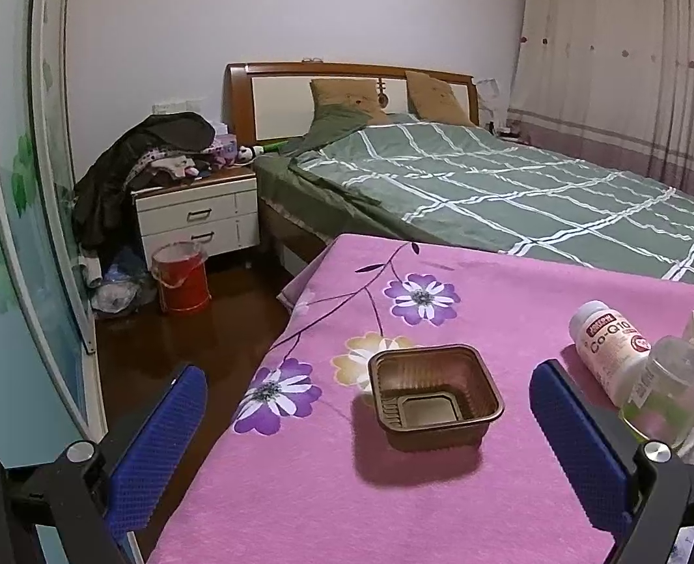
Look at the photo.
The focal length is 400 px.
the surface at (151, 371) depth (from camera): 1.320 m
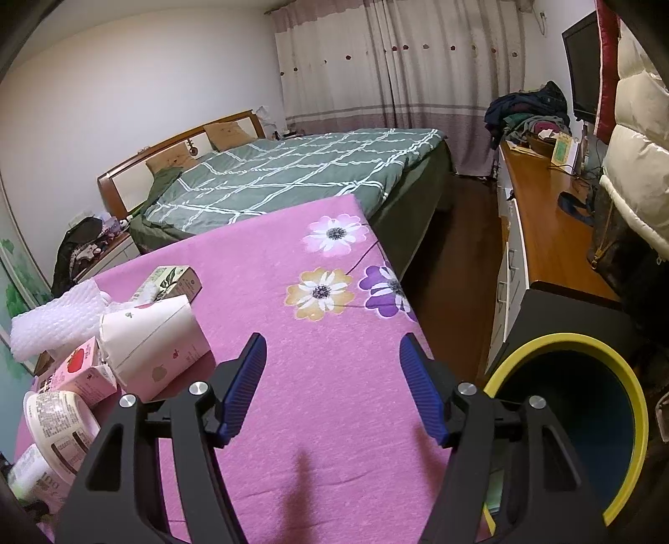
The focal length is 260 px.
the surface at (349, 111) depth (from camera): 2.583 m
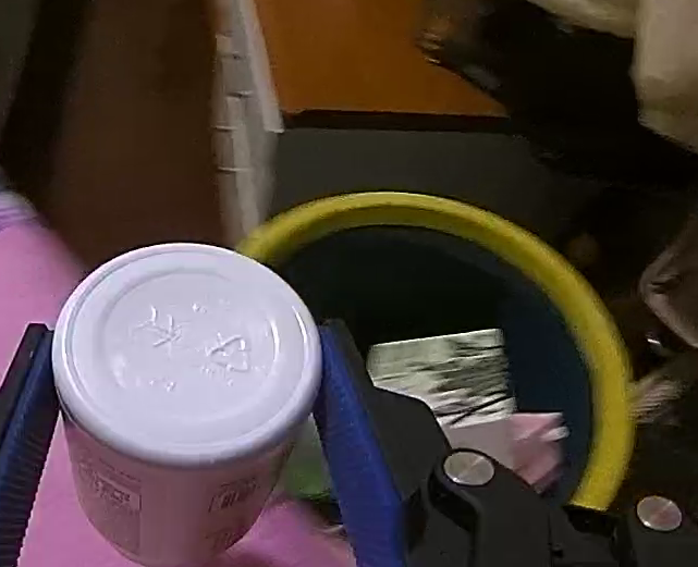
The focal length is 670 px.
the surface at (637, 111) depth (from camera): 0.470 m
